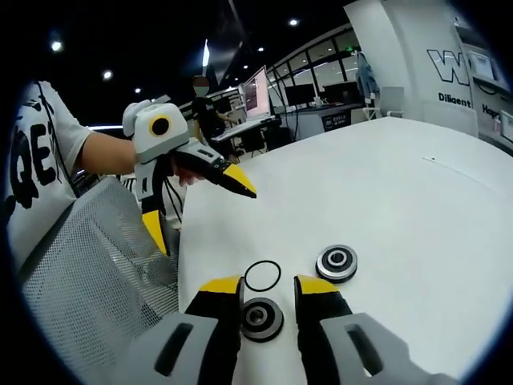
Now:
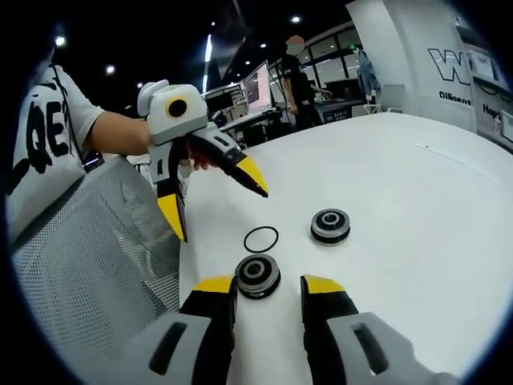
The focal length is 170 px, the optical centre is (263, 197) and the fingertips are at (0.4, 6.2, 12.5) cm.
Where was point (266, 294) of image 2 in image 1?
[270, 338]
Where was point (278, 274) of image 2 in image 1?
[281, 319]
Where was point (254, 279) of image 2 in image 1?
[257, 326]
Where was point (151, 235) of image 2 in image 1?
[143, 253]
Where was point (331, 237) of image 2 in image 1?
[338, 278]
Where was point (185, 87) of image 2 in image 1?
[167, 105]
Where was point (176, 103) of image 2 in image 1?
[159, 121]
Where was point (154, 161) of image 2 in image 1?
[139, 179]
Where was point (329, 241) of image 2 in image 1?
[335, 281]
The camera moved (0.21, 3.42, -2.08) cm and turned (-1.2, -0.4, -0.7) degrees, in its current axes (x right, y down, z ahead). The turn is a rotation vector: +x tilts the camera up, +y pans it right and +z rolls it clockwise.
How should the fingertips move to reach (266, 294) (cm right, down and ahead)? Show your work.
Match in image 1: (270, 338)
Lens distortion: too large to triangulate
Depth by eye: about 13.1 cm
Right of the camera: about 0.3 cm
Down from the camera: about 8.5 cm
From the fingertips = (right, down, depth) - fingertips = (0.3, 8.5, 13.1) - (0.4, 6.2, 12.5) = (-0.1, 2.3, 0.6) cm
Between the fingers? no
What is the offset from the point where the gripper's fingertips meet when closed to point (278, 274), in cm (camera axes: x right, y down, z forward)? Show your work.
Match in image 1: (281, 319)
Lens distortion: too large to triangulate
Depth by eye: about 14.2 cm
Right of the camera: about 1.4 cm
Down from the camera: about 7.0 cm
From the fingertips = (right, down, depth) - fingertips = (1.4, 7.0, 14.2) - (0.4, 6.2, 12.5) = (1.0, 0.8, 1.7) cm
Between the fingers? no
